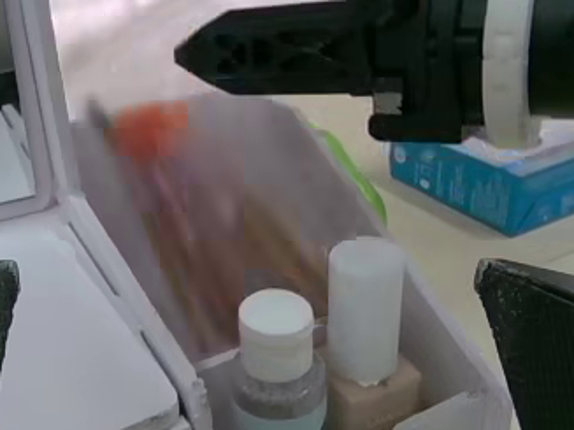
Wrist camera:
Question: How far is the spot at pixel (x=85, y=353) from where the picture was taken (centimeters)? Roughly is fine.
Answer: I'd estimate 19 cm.

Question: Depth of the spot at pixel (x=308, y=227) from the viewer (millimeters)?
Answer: 315 mm from the camera.

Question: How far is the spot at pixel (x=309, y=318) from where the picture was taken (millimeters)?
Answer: Depth: 217 mm.

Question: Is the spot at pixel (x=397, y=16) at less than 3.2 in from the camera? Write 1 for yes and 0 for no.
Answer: 0

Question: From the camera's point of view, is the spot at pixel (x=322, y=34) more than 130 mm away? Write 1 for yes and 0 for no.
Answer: 1

